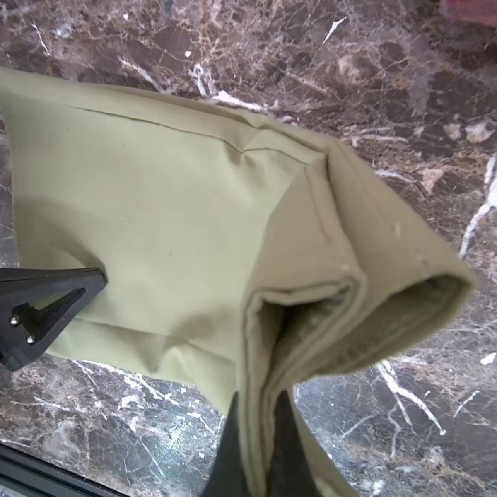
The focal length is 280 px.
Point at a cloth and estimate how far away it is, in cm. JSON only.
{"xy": [207, 247], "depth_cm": 21.8}
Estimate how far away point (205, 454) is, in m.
0.274
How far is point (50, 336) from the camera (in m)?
0.225
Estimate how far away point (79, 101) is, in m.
0.213
